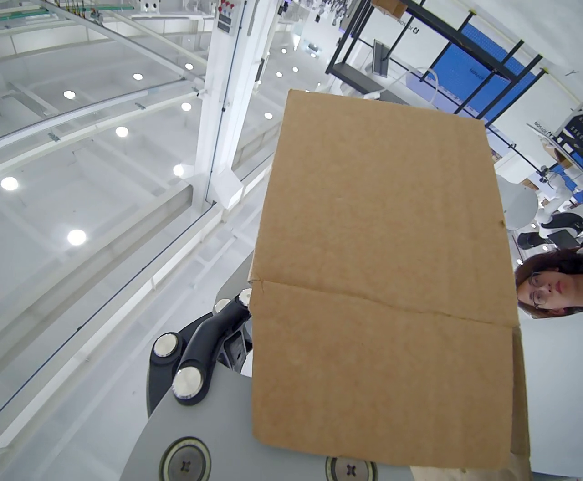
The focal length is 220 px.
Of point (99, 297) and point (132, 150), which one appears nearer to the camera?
point (99, 297)

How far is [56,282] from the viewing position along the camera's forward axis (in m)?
2.623

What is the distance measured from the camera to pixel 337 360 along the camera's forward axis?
0.050 metres

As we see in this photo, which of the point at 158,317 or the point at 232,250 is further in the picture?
the point at 232,250

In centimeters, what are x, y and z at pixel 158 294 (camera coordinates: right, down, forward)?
(-182.5, 94.2, 339.7)

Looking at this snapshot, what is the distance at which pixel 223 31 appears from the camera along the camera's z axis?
102.96 inches

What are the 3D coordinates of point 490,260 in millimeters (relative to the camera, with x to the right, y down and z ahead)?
(62, 8, 58)

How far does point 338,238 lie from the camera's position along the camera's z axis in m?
0.061

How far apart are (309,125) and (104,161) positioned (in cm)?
491.3

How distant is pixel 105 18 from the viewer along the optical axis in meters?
3.658

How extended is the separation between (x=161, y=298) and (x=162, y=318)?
1.024 ft

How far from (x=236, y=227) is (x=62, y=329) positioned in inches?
111.31

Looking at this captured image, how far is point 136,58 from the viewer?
14.416 feet

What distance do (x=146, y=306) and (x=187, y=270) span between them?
0.762m

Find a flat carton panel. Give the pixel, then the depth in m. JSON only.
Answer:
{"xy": [382, 255], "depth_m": 0.059}

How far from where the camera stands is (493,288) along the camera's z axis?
5.5 cm

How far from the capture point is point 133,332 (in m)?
3.135

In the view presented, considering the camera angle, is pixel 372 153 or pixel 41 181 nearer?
pixel 372 153
